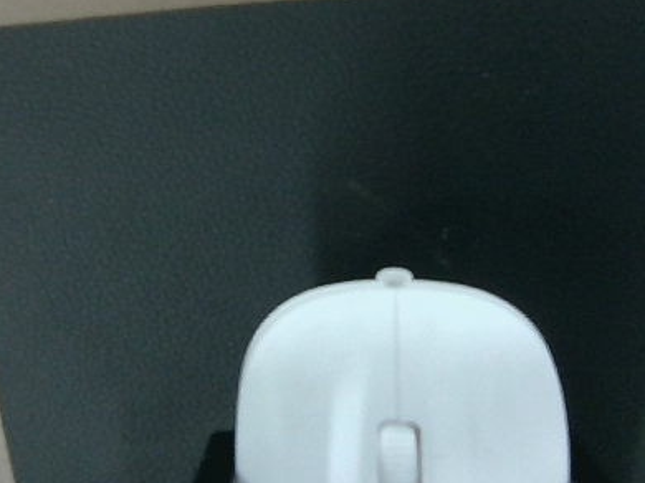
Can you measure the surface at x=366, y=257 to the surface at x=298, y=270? Around 0.6 inches.
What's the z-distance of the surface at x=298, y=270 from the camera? Approximately 6.4 inches.
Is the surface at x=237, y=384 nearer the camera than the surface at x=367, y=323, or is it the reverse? The closer one is the surface at x=367, y=323.
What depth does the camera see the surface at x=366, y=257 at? 6.4 inches.
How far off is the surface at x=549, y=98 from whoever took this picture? The depth is 5.9 inches.
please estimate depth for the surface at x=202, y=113 It's 6.1 inches away.
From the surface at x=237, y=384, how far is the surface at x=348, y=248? The distance is about 1.6 inches.
